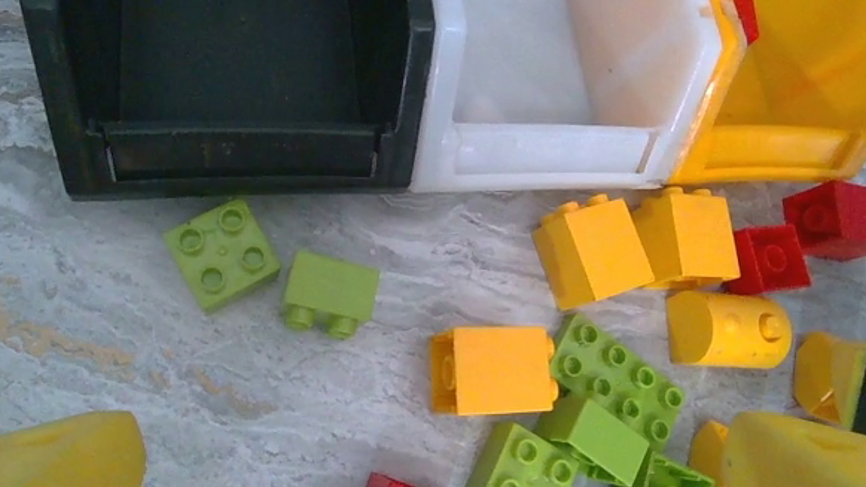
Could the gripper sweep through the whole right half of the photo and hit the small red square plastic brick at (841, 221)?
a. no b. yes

b. yes

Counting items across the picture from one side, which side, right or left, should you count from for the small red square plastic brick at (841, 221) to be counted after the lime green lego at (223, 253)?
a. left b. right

a. left

